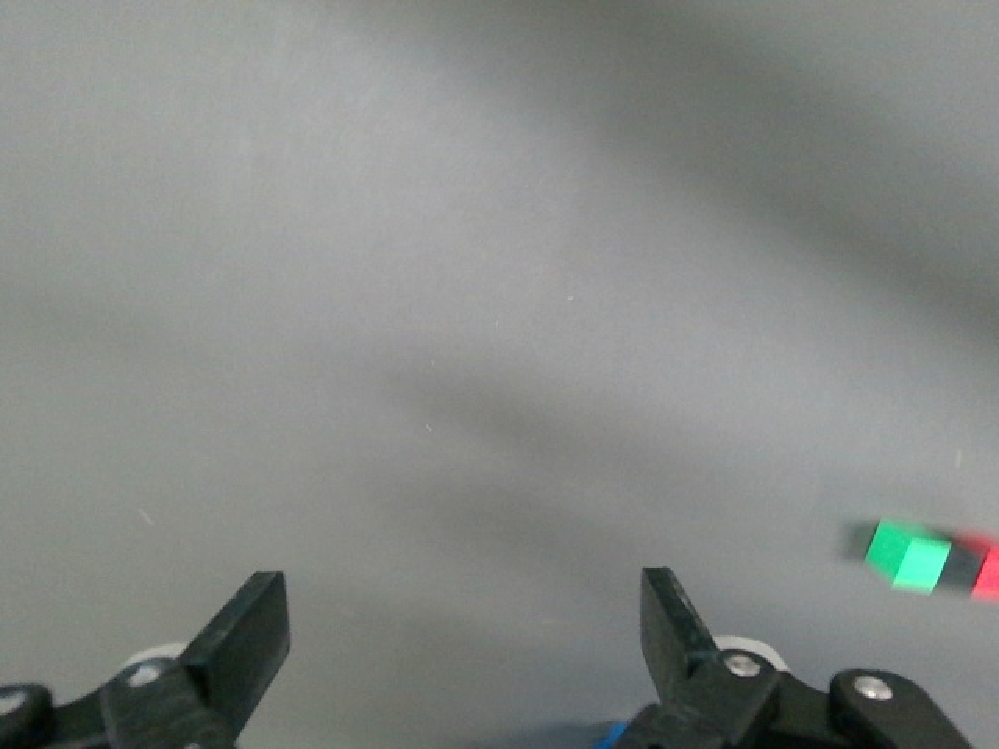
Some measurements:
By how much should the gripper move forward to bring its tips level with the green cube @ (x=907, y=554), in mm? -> 285 millimetres.
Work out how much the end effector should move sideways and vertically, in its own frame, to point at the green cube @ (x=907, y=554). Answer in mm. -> Right 317 millimetres; down 95 millimetres.
